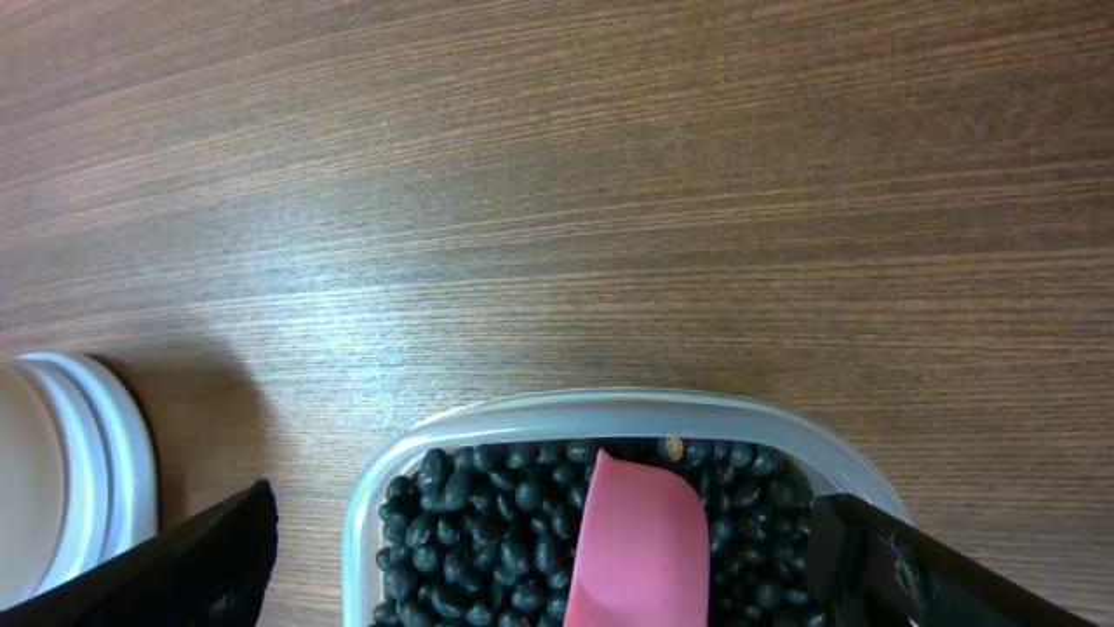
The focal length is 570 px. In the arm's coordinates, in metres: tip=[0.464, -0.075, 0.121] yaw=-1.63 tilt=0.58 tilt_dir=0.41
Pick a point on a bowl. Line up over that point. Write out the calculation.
Bowl: at (636, 411)
Spot straight below the gripper: (623, 453)
Error right in the image ≈ 0.005 m
Error up in the image ≈ 0.013 m
Image right, in the arm's axes = (cos(yaw), sin(yaw)) = (cos(-1.63), sin(-1.63)) = (-0.059, -0.998)
Image up, in the arm's axes = (-sin(yaw), cos(yaw)) = (0.998, -0.059)
Move = error right × image right + error up × image up = 0.005 × (-0.059, -0.998) + 0.013 × (0.998, -0.059) = (0.013, -0.006) m
New position = tip + move = (0.464, -0.075) + (0.013, -0.006) = (0.477, -0.081) m
Length of the move = √(0.013² + (-0.006)²) = 0.014 m
Lined up before the move (within 0.02 m)? 0.014 < 0.02, so yes
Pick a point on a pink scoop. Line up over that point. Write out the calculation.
Pink scoop: at (639, 572)
Spot straight below the gripper: (623, 453)
Error right in the image ≈ 0.008 m
Error up in the image ≈ -0.026 m
Image right, in the arm's axes = (cos(yaw), sin(yaw)) = (cos(-1.63), sin(-1.63)) = (-0.059, -0.998)
Image up, in the arm's axes = (-sin(yaw), cos(yaw)) = (0.998, -0.059)
Move = error right × image right + error up × image up = 0.008 × (-0.059, -0.998) + (-0.026) × (0.998, -0.059) = (-0.026, -0.006) m
New position = tip + move = (0.464, -0.075) + (-0.026, -0.006) = (0.438, -0.081) m
Length of the move = √((-0.026)² + (-0.006)²) = 0.027 m
Lined up before the move (within 0.02 m)? 0.027 ≥ 0.02, so no
